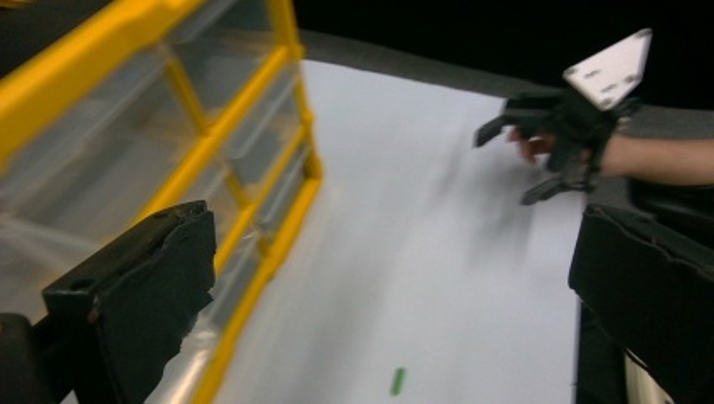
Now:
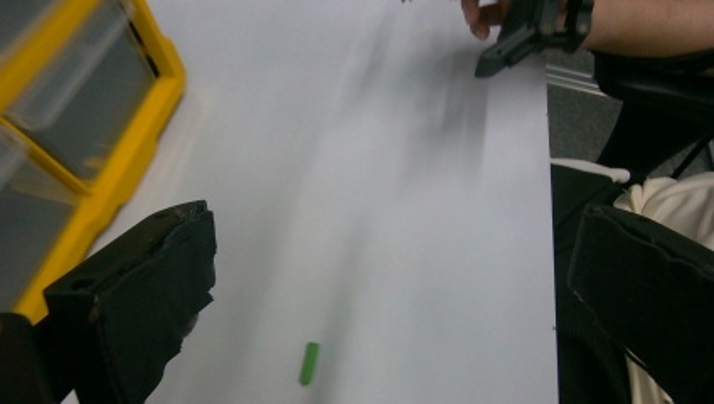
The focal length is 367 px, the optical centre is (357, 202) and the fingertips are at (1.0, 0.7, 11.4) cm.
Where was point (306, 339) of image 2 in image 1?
[397, 365]
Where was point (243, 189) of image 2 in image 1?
[357, 260]
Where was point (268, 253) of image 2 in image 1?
[372, 305]
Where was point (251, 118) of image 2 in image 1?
[364, 209]
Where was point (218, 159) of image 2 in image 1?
[341, 237]
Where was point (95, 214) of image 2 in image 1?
[270, 269]
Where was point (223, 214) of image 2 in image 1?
[343, 276]
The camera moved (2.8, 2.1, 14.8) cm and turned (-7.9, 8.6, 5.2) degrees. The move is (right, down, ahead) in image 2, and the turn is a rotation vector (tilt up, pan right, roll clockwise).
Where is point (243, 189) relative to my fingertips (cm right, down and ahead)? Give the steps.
Same point in image 1: (357, 260)
Lens distortion: small
Without the rotation = (357, 260) rotated by (7.9, -8.6, -5.2) degrees = (305, 211)
Shift in x = 305 - 243 = 62 px
Pixels from centre = 305 - 357 = -52 px
Depth = (focal length * move right - pixels from centre * move ahead) / shift = (367 * 2.8 - (-52) * 14.8) / 62 = (1027.6 - (-769.6)) / 62 = 1797.2 / 62 = 29.0 cm
Right of the camera = (x - centre x) * depth / focal length = (243 - 357) * 29.0 / 367 = -9.0 cm
Down from the camera = (y - centre y) * depth / focal length = (189 - 202) * 29.0 / 367 = -1.0 cm
From the fingertips = (right, down, depth) - fingertips = (-9.0, -1.0, 29.0) - (1.0, 0.7, 11.4) = (-10.0, -1.7, 17.6) cm
Would the fingertips close on that exact spot? no
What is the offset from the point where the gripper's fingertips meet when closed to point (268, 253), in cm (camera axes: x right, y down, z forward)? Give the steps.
Same point in image 1: (372, 305)
Lens distortion: small
Without the rotation = (372, 305) rotated by (7.9, -8.6, -5.2) degrees = (324, 253)
Shift in x = 324 - 268 = 56 px
Pixels from centre = 324 - 357 = -33 px
Depth = (focal length * move right - pixels from centre * move ahead) / shift = (367 * 2.8 - (-33) * 14.8) / 56 = (1027.6 - (-488.4)) / 56 = 1516 / 56 = 27.1 cm
Right of the camera = (x - centre x) * depth / focal length = (268 - 357) * 27.1 / 367 = -6.6 cm
Down from the camera = (y - centre y) * depth / focal length = (253 - 202) * 27.1 / 367 = 3.8 cm
From the fingertips = (right, down, depth) - fingertips = (-6.6, 3.8, 27.1) - (1.0, 0.7, 11.4) = (-7.6, 3.1, 15.7) cm
Would the fingertips close on that exact spot? no
